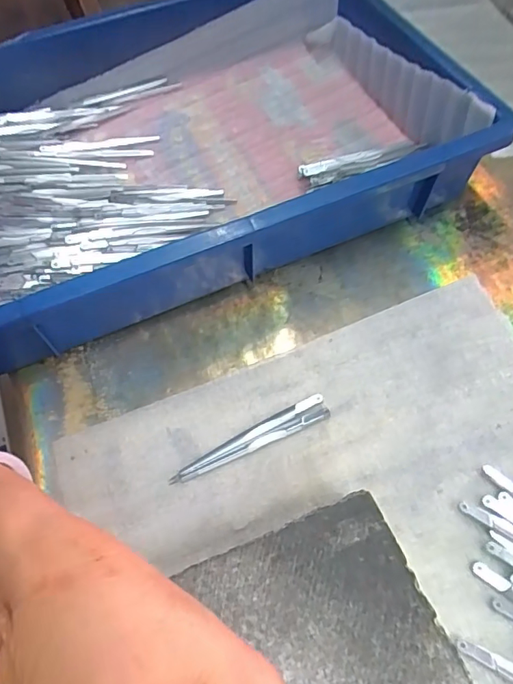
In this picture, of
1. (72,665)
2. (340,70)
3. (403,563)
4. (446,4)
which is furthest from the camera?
(446,4)

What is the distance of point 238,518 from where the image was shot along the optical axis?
11.65 inches

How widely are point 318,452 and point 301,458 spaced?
0.038ft

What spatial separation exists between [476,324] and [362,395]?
0.336 feet

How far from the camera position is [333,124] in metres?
0.47

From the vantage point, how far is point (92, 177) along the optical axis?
1.382 ft

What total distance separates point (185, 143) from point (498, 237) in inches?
11.11

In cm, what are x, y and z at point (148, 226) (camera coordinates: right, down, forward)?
(-8.5, -9.0, 38.9)

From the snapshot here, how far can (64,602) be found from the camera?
0.462 feet

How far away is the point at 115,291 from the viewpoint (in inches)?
11.99

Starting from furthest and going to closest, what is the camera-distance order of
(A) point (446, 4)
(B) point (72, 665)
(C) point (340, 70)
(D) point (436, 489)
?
(A) point (446, 4) → (C) point (340, 70) → (D) point (436, 489) → (B) point (72, 665)

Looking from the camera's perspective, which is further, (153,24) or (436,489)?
(153,24)

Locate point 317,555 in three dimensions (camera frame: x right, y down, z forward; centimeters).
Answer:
(2.9, 10.0, 23.3)

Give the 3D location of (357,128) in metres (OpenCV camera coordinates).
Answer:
(0.093, -0.197, 0.460)

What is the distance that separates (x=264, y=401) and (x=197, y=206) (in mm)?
177

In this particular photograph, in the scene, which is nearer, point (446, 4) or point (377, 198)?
point (377, 198)

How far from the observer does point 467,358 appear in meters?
0.34

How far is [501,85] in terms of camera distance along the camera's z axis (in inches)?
19.88

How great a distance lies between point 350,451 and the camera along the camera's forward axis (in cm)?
31.3

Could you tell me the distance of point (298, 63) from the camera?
0.51 meters

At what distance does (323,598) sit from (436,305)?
0.739 ft

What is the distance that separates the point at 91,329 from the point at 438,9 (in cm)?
55.1

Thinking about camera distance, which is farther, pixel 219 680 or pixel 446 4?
pixel 446 4
